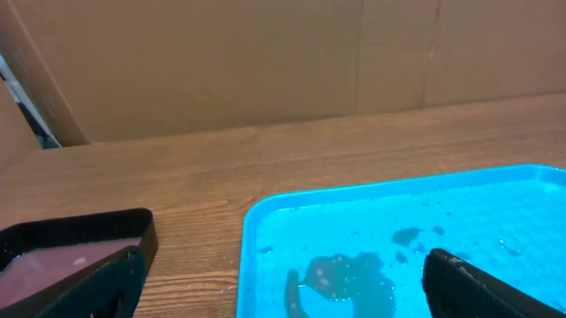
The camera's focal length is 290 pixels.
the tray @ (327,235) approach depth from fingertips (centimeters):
18.1
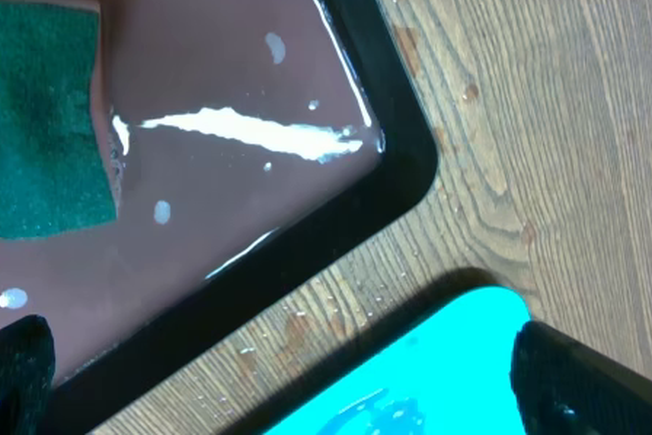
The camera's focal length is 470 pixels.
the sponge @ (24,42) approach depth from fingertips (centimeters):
10.0
